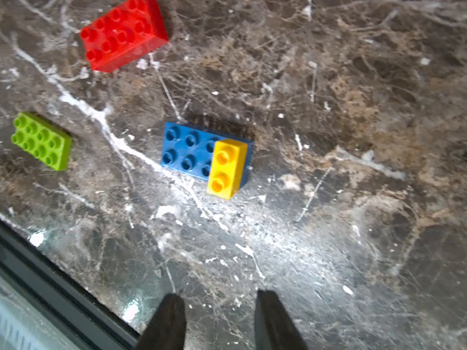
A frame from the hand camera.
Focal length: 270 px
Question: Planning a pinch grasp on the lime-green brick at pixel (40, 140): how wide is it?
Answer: Approximately 3.5cm

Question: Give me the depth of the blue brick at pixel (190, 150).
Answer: Approximately 19.5cm

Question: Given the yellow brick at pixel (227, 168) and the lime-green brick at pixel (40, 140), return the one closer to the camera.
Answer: The yellow brick

